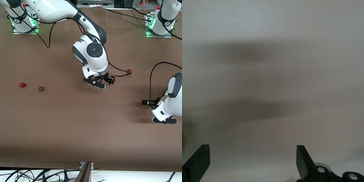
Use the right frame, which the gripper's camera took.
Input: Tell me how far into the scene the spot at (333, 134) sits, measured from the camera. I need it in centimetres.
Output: 31.3
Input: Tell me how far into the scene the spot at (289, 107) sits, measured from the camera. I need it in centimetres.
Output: 27.0
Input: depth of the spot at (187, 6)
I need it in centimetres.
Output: 18.5
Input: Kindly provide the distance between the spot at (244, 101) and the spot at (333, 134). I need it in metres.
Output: 0.201
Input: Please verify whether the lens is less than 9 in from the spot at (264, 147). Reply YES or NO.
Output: NO
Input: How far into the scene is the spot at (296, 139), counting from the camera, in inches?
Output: 11.8
